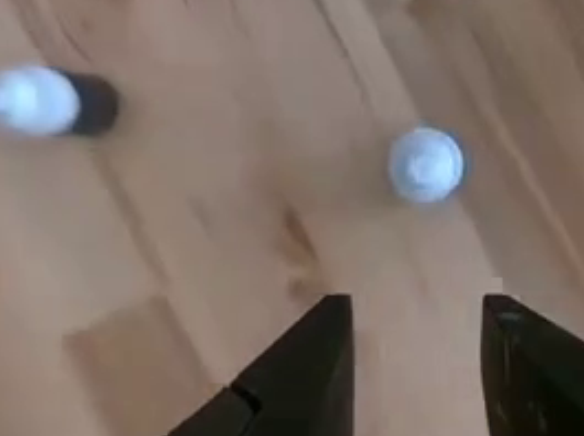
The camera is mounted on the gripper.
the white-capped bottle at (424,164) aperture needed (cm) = 2
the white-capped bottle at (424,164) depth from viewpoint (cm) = 16
